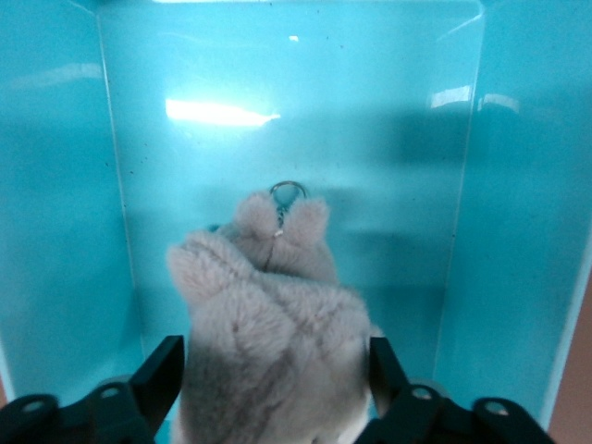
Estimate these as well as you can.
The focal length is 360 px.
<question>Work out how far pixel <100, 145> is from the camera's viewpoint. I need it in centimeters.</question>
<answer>21.0 centimeters</answer>
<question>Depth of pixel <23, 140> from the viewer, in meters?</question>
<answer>0.159 meters</answer>
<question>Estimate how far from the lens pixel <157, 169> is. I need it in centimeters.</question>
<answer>22.8 centimeters</answer>
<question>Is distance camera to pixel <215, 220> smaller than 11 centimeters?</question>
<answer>No</answer>
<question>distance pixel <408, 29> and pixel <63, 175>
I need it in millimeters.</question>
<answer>202 millimeters</answer>
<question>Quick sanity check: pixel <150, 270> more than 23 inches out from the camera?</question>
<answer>No</answer>
